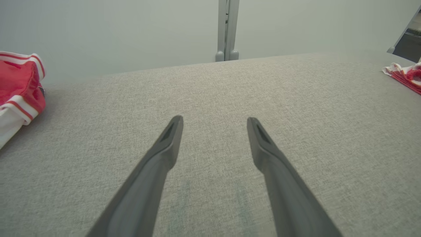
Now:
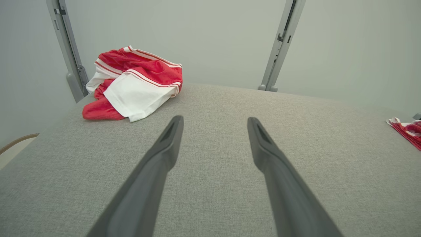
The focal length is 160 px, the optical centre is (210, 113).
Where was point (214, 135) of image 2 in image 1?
[94, 201]
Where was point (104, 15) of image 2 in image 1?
out of view
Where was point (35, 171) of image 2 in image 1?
out of view
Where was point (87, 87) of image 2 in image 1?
out of view
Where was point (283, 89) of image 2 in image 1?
[244, 53]
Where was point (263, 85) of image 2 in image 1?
[221, 52]
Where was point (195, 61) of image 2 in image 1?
[120, 40]
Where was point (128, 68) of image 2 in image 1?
out of view
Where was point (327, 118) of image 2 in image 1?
[309, 87]
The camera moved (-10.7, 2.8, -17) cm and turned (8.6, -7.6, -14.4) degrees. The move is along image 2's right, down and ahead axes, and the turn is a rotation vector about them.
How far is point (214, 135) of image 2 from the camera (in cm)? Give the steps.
Match in image 1: (94, 201)
Lens distortion: small
With the camera's turn undone = (94, 201) rotated by (-8.6, 7.6, 14.4) degrees = (96, 195)
Disparity in x = 96 − 214 = -118 px
Pixels from centre = 96 − 210 = -114 px
Depth = (focal length × move right − pixels from centre × move ahead) ÷ disparity = (160 × (-10.7) − (-114) × (-17)) ÷ (-118) = (-1712 − 1938) ÷ (-118) = -3650 ÷ (-118) = 30.9 cm
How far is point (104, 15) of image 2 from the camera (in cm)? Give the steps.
Match in image 1: out of view, so can't triangulate
Estimated depth ≈ 69.6 cm
